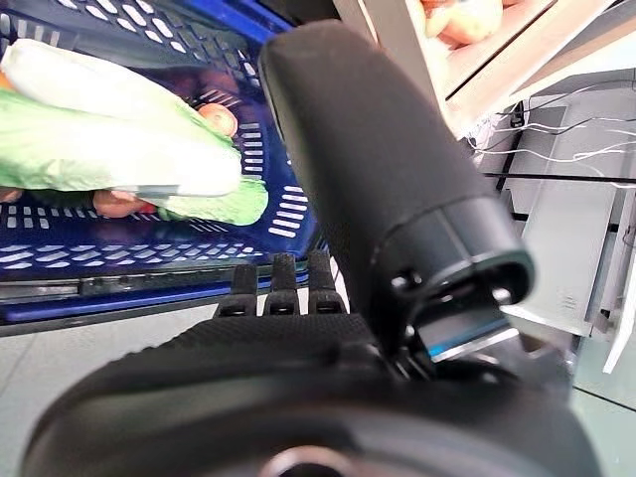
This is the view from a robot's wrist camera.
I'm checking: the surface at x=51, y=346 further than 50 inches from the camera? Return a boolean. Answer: False
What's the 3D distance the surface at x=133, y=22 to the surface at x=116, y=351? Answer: They're about 21.9 inches apart.
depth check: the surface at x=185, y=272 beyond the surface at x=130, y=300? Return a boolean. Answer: True
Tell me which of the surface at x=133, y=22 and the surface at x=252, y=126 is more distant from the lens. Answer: Looks like the surface at x=252, y=126.
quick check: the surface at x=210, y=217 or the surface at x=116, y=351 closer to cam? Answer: The surface at x=210, y=217 is closer to the camera.
